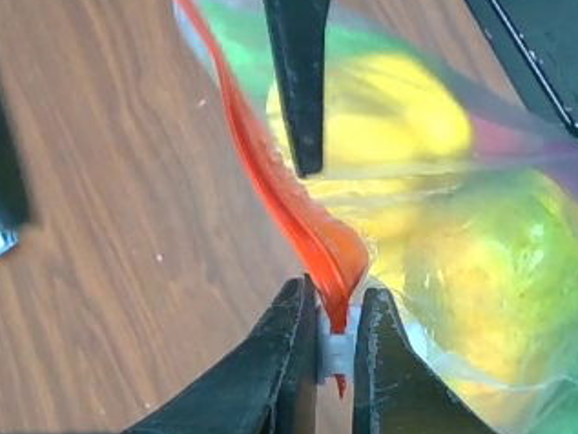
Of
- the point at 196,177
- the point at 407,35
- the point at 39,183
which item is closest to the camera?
the point at 407,35

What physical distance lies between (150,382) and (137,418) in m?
0.028

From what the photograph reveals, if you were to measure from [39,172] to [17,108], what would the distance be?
0.060m

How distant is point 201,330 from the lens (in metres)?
0.526

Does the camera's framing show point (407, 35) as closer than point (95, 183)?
Yes

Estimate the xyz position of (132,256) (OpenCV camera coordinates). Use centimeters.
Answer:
(-11.6, 2.9, 55.3)

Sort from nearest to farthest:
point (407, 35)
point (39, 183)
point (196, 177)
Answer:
1. point (407, 35)
2. point (196, 177)
3. point (39, 183)

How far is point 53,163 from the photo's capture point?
1.929 ft

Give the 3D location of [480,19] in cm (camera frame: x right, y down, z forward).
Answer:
(13.3, -13.8, 47.8)

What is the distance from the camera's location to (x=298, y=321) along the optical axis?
119 mm

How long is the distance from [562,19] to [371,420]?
0.440 meters

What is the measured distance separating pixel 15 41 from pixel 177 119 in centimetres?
17.3

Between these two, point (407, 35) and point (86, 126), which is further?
point (86, 126)

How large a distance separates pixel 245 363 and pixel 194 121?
1.510ft

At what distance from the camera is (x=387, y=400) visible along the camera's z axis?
8.6cm

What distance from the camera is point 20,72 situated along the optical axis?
611 millimetres

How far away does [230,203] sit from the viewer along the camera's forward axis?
20.82 inches

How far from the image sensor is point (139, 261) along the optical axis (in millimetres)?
551

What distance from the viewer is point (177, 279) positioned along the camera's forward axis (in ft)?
1.763

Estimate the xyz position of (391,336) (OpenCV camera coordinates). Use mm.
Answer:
(16, 19, 111)

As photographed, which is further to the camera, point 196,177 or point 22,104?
point 22,104

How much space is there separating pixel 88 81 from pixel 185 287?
0.615 ft

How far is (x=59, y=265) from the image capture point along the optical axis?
1.888 ft
